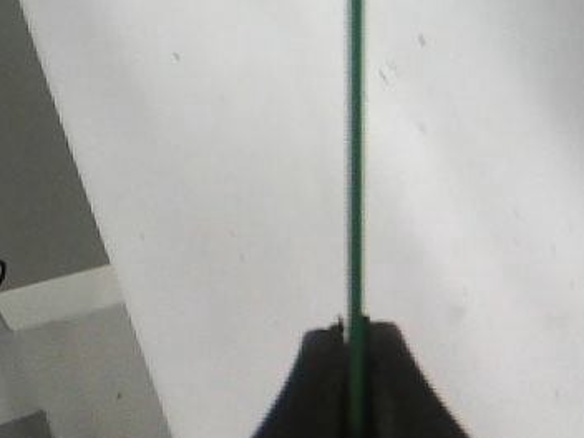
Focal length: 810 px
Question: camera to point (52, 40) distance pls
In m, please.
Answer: 0.327

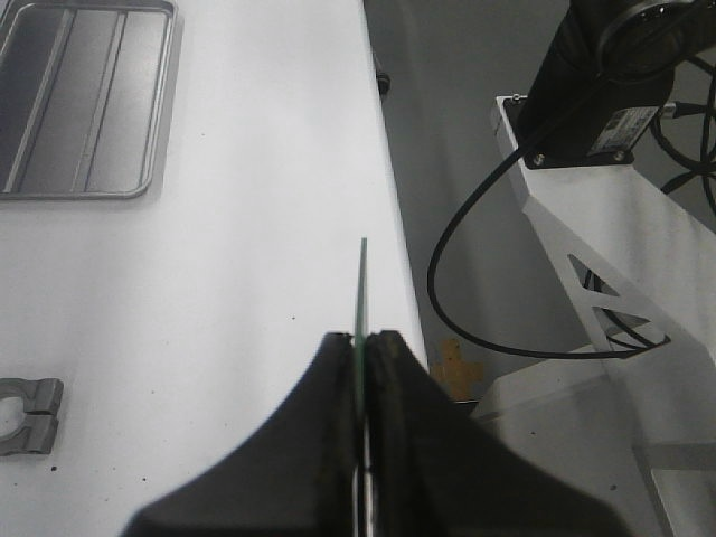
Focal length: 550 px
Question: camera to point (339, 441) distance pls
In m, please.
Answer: 0.081

